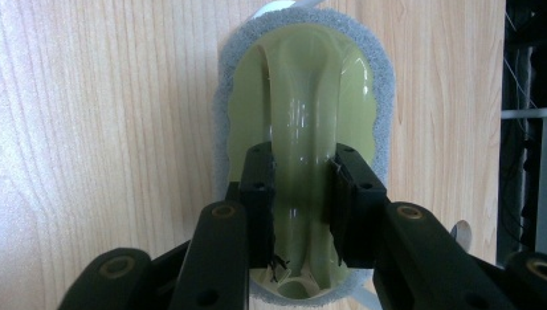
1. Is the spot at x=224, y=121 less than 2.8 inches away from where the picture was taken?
Nope.
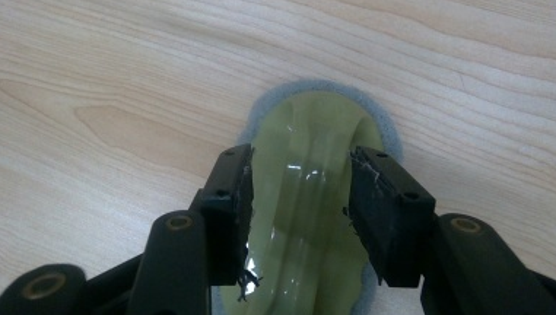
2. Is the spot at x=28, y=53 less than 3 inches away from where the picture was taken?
Nope.
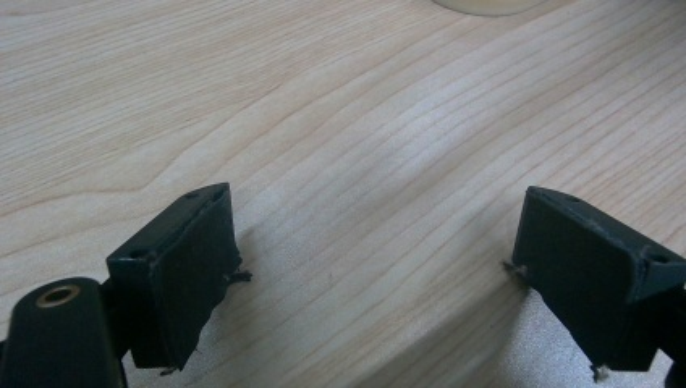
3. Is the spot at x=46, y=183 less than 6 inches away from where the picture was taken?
Yep.
